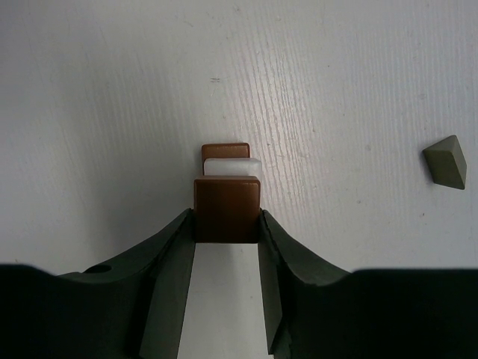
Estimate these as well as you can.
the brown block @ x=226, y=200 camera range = 14.0 centimeters
